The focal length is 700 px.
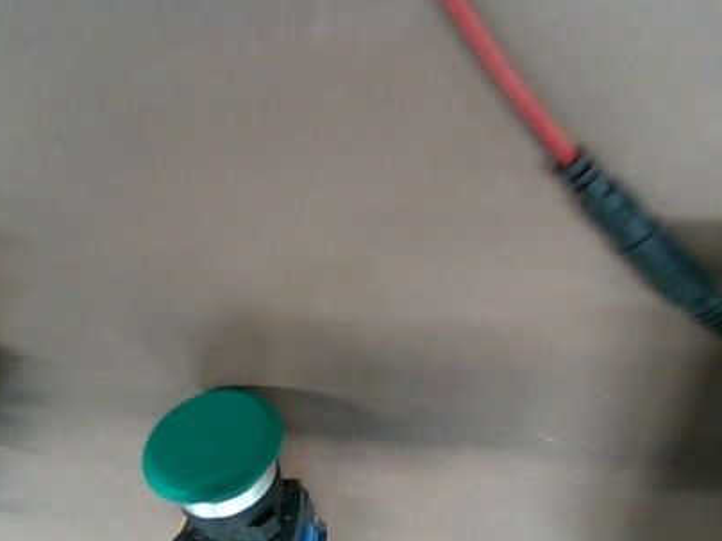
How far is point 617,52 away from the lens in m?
0.143

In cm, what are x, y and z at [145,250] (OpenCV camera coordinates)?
(-5.5, -0.5, 17.4)

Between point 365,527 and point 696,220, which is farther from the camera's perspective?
point 365,527

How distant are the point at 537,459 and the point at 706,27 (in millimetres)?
116

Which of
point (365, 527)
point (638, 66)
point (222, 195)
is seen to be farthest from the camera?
point (365, 527)

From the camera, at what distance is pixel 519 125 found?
151 mm

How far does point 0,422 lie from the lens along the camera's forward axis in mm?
211

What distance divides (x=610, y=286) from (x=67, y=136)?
0.133 meters

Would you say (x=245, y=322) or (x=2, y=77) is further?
(x=245, y=322)

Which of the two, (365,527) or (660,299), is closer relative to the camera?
(660,299)

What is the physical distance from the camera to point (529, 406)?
18.8cm

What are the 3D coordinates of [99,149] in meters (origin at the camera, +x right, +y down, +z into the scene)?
(-0.062, -0.029, 0.161)

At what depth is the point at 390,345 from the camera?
182 mm

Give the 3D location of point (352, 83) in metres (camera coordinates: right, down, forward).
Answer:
(-0.002, -0.039, 0.149)

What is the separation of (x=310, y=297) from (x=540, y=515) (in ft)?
0.327

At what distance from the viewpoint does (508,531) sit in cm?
21.2

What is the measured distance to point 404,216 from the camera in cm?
16.3

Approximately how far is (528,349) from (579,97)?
0.209 ft

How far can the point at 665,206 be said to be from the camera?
0.157m

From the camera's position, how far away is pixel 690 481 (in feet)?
0.634

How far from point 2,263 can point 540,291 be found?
0.140m

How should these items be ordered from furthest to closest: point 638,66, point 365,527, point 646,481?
point 365,527 > point 646,481 > point 638,66
